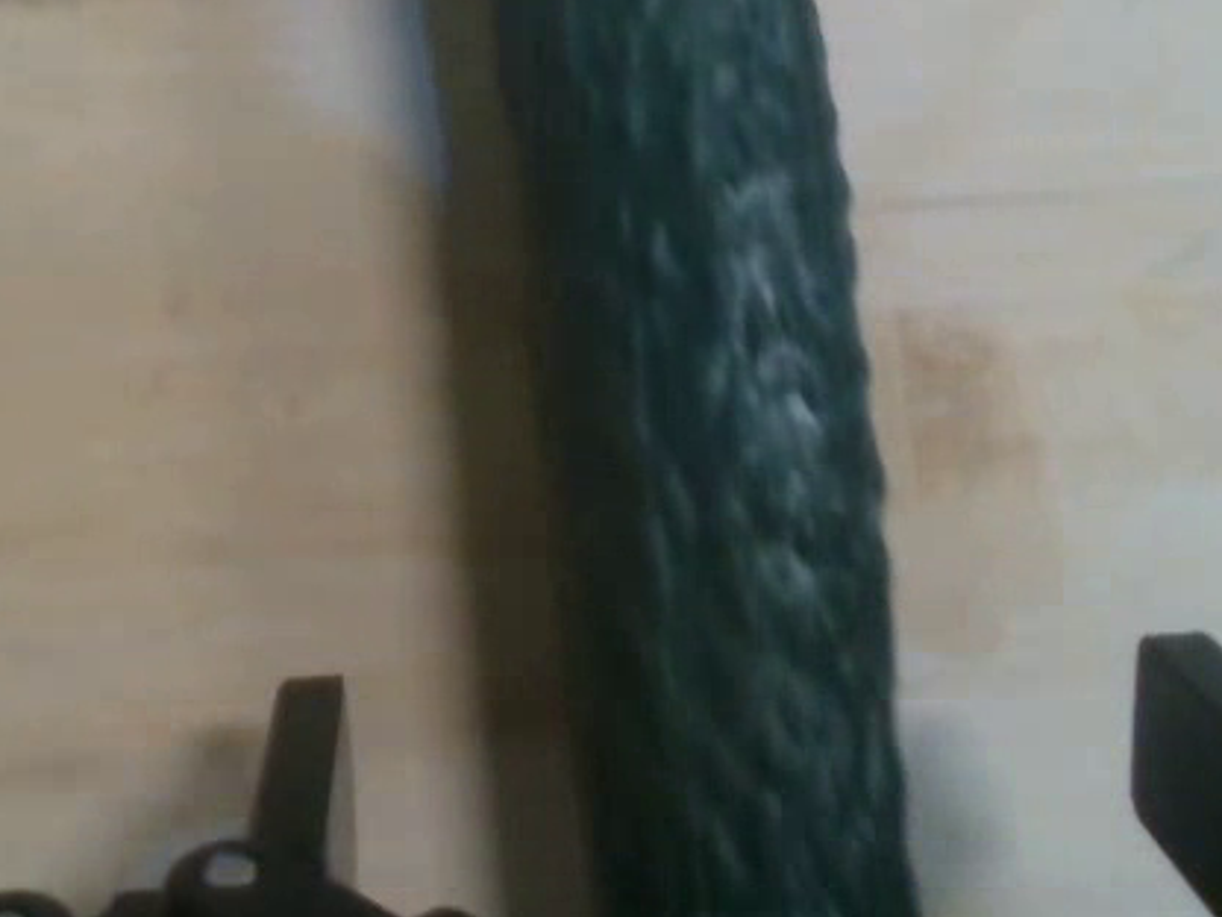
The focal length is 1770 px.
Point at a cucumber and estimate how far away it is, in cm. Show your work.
Location: (662, 77)
Opposite edges: (542, 366), (857, 328)
Size in pixels = sqrt((857 - 542)^2 + (366 - 328)^2) = 317 px
True size: about 3.4 cm
Depth = focal length * true size / size in pixels = 1770 * 3.4 / 317 = 19.0 cm
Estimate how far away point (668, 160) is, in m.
0.192
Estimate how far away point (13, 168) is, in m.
0.216
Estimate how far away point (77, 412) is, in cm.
21.1
